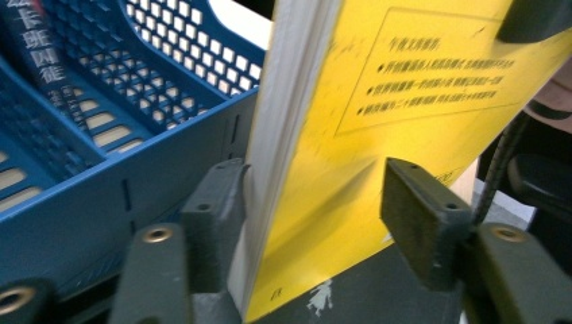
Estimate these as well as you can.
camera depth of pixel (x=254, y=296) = 0.129 meters
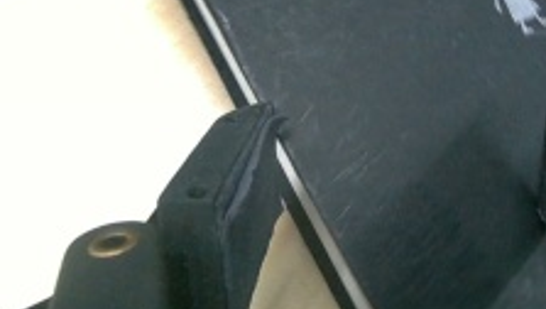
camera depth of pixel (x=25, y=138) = 0.141 meters
